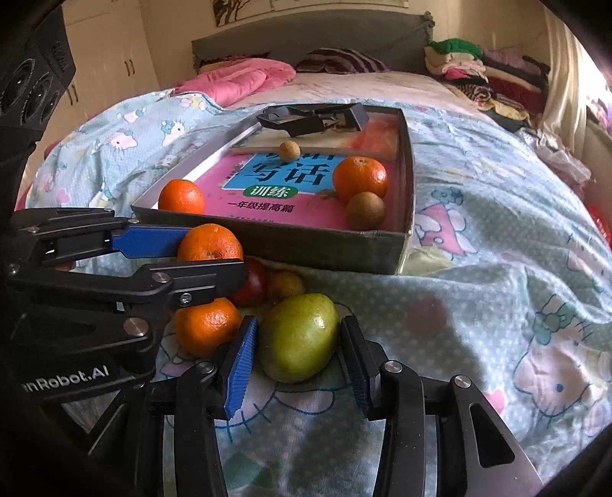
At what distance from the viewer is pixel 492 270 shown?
10.6 cm

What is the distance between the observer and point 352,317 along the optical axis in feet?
0.362

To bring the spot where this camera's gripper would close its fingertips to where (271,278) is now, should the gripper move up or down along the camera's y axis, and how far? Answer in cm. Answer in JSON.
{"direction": "up", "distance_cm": 2.7}

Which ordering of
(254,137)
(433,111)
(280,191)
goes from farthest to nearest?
(433,111)
(254,137)
(280,191)

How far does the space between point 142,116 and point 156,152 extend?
158 mm

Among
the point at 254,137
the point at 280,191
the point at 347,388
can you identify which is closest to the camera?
the point at 347,388

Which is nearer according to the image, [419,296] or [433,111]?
[419,296]

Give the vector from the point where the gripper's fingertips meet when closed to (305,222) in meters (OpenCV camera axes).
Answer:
(0.001, -0.064, 0.036)

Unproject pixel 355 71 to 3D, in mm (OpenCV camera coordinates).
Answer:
(320, -1142, 1050)

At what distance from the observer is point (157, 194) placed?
19.8 cm

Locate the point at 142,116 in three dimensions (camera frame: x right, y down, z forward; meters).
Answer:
(-0.389, -0.354, 0.394)

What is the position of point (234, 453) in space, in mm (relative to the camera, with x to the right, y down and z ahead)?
(-32, 90, 79)

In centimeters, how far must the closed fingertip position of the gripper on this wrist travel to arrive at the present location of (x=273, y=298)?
2.4

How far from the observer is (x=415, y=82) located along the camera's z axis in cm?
78.2

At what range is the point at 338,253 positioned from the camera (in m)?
0.123

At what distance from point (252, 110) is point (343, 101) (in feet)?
0.688

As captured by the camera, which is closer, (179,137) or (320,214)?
(320,214)

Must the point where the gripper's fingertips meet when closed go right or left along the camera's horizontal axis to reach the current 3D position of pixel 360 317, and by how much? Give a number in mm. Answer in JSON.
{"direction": "right", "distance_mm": 30}

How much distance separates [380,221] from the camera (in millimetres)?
139

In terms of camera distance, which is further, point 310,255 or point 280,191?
point 280,191

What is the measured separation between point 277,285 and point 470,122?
1.673ft

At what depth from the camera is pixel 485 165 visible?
204 millimetres

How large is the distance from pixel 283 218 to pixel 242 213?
0.037 meters

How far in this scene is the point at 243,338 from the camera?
0.096m

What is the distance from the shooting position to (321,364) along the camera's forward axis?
10.3cm

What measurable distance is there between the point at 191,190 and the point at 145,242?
0.242 feet

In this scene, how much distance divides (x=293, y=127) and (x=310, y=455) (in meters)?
0.308
